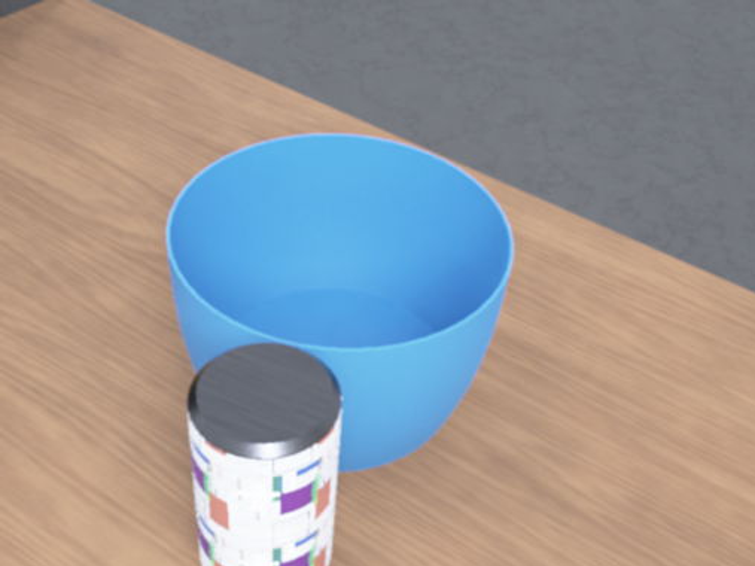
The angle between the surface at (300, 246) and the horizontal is 77 degrees.
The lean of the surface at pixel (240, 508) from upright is 0 degrees.
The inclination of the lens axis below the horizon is 41 degrees.
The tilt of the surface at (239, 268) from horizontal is 77 degrees.
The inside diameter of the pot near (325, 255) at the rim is 181 mm.
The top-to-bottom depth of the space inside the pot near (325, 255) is 110 mm.
